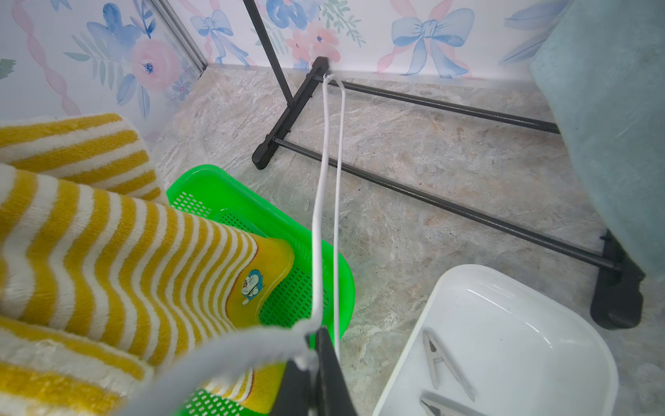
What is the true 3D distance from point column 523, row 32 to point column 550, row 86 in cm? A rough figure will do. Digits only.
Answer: 15
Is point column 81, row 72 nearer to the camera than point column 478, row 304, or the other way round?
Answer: point column 478, row 304
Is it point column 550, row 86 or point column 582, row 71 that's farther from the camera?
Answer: point column 550, row 86
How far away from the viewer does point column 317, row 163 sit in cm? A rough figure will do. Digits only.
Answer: 49
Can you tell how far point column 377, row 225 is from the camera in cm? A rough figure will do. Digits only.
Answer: 40
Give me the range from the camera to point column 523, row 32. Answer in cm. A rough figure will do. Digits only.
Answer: 40
